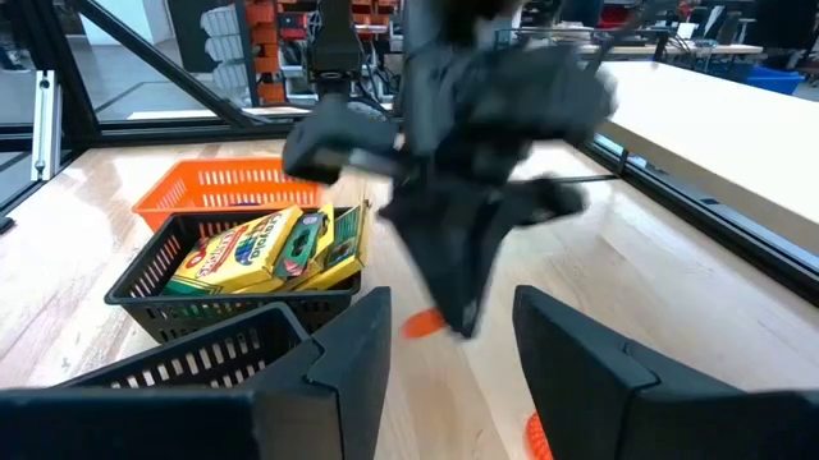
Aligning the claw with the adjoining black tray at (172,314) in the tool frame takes 16.3 cm left and 8.5 cm down.
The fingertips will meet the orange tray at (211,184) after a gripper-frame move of 22.5 cm left, 5.0 cm down and 33.2 cm forward.
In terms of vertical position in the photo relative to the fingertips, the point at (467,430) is further down.
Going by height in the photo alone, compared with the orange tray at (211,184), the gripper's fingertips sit lower.
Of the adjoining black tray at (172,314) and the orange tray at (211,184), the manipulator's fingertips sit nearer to the adjoining black tray.
